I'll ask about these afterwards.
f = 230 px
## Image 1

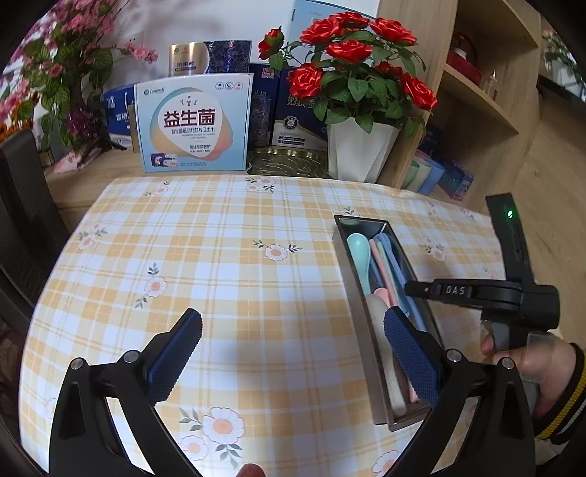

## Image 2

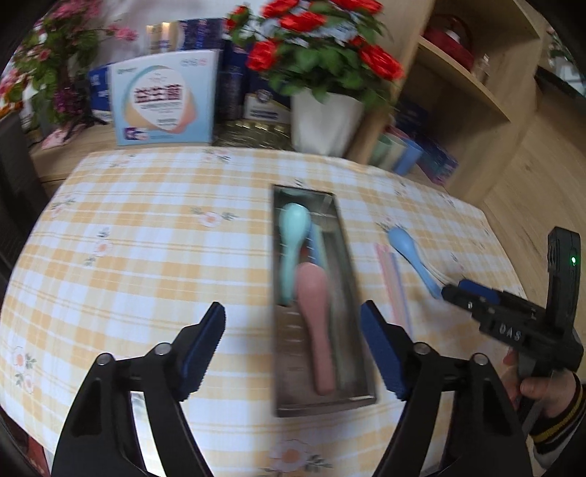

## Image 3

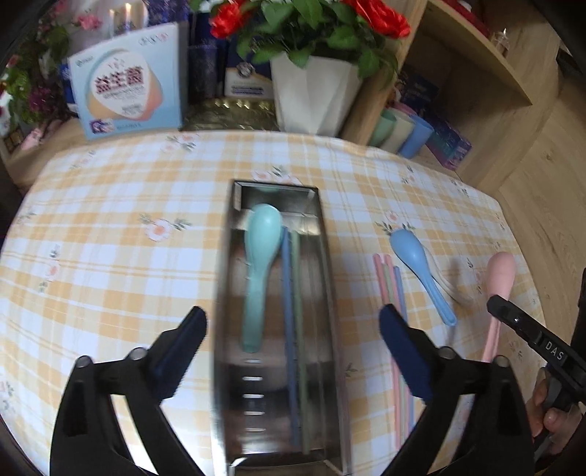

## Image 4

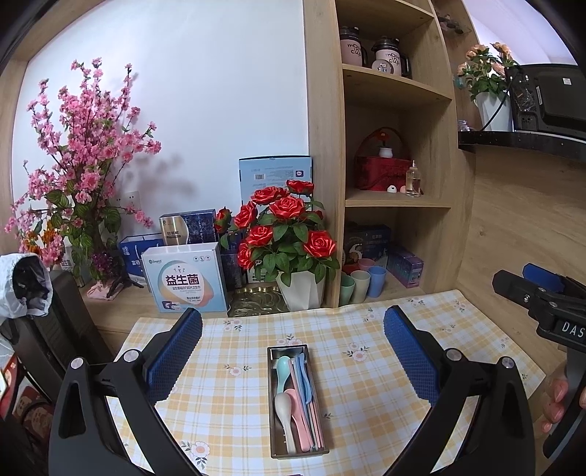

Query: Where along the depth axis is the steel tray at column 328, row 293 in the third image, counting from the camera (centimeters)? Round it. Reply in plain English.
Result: Somewhere near 18 cm.
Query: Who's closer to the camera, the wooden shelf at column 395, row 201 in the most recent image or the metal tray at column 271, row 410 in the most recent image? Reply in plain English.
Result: That's the metal tray.
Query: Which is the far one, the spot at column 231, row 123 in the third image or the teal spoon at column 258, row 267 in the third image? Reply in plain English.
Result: It's the spot at column 231, row 123 in the third image.
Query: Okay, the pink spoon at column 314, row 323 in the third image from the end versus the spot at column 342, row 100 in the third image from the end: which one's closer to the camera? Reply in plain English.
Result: The pink spoon at column 314, row 323 in the third image from the end, it seems.
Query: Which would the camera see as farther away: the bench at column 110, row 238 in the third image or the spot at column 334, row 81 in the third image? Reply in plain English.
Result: It would be the spot at column 334, row 81 in the third image.
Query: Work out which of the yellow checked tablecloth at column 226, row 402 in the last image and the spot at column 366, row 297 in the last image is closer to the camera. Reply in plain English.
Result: It looks like the yellow checked tablecloth at column 226, row 402 in the last image is nearer.
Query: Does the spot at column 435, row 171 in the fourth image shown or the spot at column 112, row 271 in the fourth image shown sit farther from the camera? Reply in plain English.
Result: I'd go with the spot at column 112, row 271 in the fourth image shown.
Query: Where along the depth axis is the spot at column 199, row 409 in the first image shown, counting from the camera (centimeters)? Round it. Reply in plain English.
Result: Estimated at 15 cm.
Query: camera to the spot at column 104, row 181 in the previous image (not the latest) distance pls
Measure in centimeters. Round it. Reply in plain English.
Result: Its depth is about 24 cm.
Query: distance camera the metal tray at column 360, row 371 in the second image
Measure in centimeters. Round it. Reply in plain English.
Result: Roughly 20 cm.
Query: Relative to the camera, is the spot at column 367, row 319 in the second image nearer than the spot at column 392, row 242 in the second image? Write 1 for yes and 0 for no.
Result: 1
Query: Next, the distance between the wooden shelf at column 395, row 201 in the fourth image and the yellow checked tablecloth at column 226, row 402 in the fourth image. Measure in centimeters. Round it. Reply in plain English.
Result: approx 67 cm
